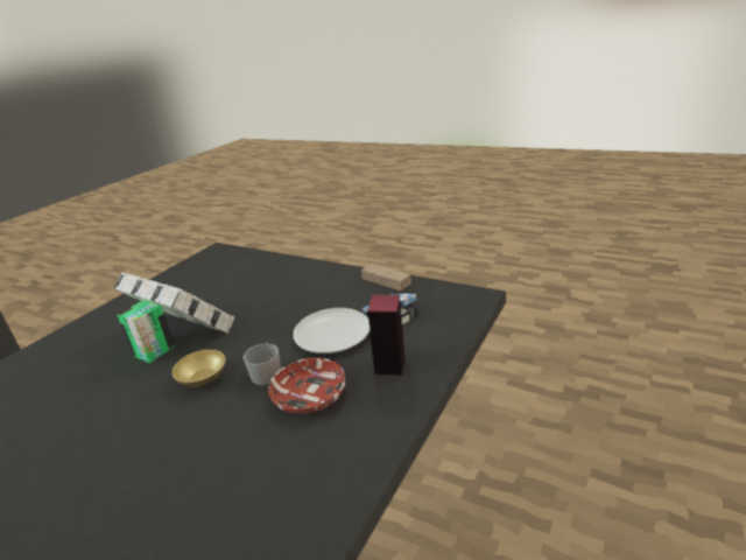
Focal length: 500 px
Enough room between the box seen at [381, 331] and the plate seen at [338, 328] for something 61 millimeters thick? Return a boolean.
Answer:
False
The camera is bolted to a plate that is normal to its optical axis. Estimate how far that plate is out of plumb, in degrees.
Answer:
About 28°
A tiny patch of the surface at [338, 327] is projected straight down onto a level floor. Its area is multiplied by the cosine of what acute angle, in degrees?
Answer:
About 0°
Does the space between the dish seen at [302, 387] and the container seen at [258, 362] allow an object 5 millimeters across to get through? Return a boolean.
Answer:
True
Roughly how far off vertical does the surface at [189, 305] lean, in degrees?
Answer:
About 0°
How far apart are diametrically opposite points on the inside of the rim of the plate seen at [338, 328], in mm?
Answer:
About 126 millimeters
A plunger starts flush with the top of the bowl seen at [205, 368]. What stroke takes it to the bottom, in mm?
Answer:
About 23 millimeters
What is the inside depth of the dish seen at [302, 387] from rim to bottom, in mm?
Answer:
About 19 millimeters
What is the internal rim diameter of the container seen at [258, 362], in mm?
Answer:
About 50 millimeters
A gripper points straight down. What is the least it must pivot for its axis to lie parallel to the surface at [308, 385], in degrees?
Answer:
About 90°
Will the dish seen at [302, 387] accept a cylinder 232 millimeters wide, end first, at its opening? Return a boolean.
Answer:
False
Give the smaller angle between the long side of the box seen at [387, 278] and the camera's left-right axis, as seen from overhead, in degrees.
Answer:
About 40°
